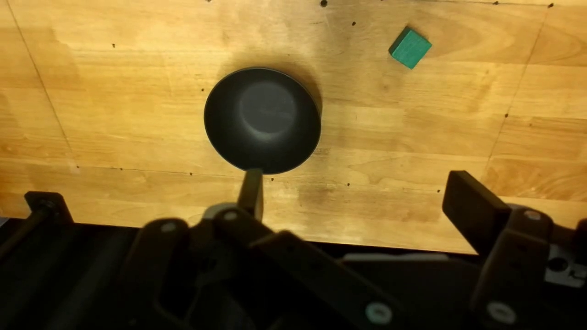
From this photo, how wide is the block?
43mm
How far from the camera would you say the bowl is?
549mm
